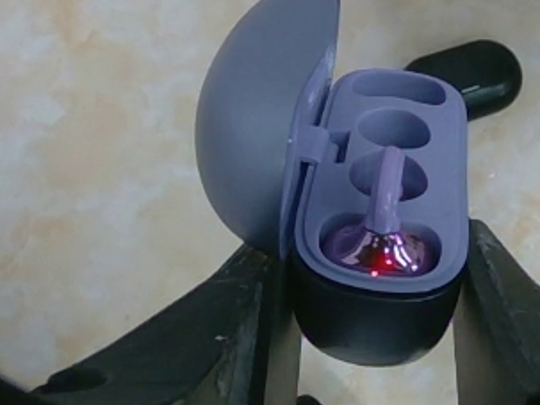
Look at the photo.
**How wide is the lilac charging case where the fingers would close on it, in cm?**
5.9 centimetres

